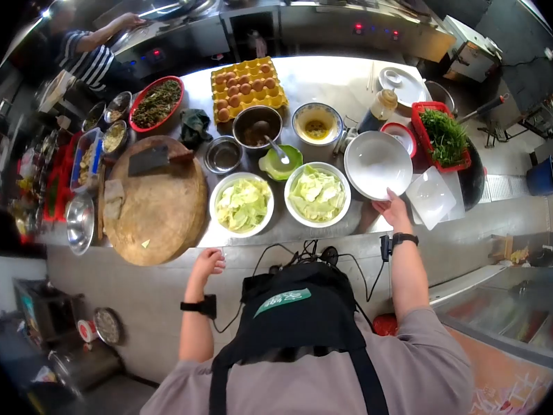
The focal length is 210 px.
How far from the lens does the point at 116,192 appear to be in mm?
640

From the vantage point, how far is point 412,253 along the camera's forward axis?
42.8 cm

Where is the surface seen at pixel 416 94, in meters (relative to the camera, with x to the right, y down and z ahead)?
(0.660, -0.540, 0.741)

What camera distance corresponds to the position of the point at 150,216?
640mm

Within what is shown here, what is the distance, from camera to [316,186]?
0.612 m

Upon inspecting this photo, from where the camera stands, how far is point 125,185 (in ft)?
2.218

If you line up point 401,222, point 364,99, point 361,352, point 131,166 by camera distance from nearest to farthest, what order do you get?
point 361,352
point 401,222
point 131,166
point 364,99

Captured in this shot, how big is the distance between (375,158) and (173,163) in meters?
0.680

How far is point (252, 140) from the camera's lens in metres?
0.673

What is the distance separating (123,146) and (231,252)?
1.033m

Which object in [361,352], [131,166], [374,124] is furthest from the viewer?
[131,166]

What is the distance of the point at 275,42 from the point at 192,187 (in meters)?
1.566

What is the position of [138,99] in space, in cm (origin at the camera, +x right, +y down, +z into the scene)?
(-72.8, -56.0, 83.0)

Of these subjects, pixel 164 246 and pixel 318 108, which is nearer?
pixel 164 246

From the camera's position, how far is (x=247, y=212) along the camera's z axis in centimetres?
61.4

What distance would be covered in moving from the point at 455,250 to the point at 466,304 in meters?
0.689

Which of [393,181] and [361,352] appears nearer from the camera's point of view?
[361,352]

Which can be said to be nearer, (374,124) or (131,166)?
(374,124)

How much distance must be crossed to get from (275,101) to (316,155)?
0.260 m

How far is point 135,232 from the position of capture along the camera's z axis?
0.636 m

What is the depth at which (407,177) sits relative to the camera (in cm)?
61.5

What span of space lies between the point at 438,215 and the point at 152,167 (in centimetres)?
105.6

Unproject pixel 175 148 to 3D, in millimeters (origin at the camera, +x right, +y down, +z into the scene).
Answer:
(-355, -206, 666)
